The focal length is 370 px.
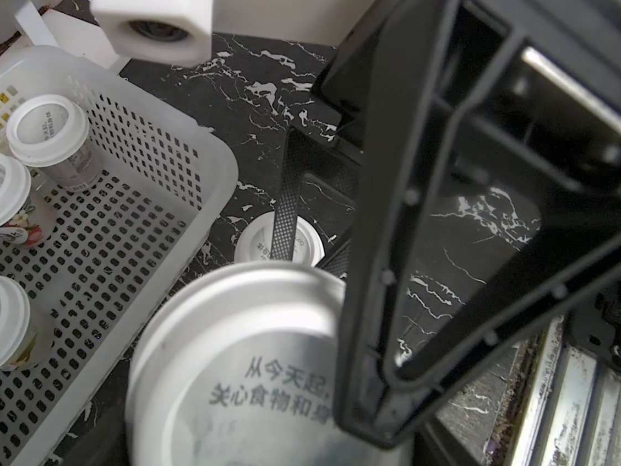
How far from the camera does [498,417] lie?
33.1 centimetres

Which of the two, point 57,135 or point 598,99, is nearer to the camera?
point 598,99

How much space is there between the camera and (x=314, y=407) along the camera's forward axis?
85 mm

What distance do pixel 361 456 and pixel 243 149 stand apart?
1.197 feet

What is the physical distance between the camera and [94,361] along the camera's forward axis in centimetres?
22.2

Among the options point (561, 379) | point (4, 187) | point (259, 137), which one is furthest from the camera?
point (259, 137)

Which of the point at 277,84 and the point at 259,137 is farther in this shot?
the point at 277,84

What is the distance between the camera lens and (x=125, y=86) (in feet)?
1.00

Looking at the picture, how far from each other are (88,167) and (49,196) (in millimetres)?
62

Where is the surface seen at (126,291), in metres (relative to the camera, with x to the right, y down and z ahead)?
(-0.176, 0.052, 0.338)

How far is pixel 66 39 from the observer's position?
1.450 feet

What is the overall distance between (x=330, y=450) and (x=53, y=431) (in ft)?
0.69

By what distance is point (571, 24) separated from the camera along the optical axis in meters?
0.07

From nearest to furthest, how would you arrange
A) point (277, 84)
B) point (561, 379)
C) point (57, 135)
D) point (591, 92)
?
1. point (591, 92)
2. point (57, 135)
3. point (561, 379)
4. point (277, 84)

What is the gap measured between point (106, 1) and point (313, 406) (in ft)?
0.36

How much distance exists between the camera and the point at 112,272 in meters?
0.34

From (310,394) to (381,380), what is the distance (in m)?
0.02

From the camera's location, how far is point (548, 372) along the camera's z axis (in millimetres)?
345

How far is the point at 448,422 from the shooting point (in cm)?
32.5

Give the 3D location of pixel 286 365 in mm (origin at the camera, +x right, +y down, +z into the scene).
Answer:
(-6, 27, 83)

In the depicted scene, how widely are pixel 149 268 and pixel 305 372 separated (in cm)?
30.8

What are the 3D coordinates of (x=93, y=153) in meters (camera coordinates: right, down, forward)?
(-0.226, -0.077, 0.360)

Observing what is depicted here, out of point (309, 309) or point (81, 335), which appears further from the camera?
point (81, 335)
